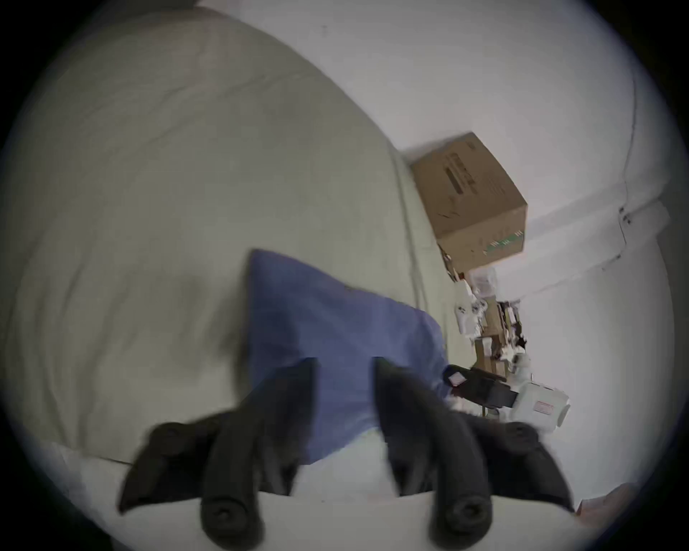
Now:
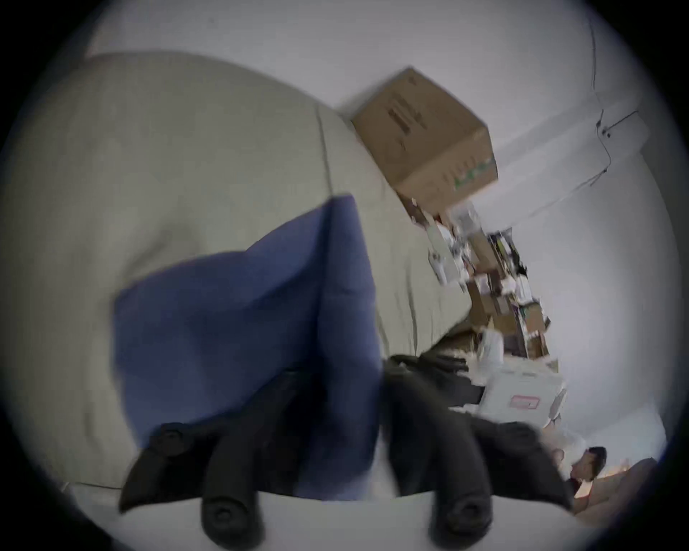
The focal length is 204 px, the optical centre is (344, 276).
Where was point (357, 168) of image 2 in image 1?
[418, 216]
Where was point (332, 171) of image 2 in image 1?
[406, 213]
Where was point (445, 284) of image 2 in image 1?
[463, 334]
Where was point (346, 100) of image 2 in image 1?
[412, 149]
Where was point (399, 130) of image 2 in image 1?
[453, 191]
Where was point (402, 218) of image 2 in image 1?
[442, 268]
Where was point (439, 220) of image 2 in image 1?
[464, 278]
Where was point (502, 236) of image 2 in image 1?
[510, 306]
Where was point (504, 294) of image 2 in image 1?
[502, 360]
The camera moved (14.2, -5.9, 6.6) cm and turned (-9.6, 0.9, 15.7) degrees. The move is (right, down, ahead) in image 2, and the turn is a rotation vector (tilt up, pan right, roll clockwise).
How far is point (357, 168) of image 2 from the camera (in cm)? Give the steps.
In image 1: (418, 216)
Lens distortion: too large to triangulate
Depth by eye ≈ 61.6 cm
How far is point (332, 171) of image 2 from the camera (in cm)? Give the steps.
In image 1: (406, 213)
Lens distortion: too large to triangulate
Depth by eye ≈ 48.4 cm
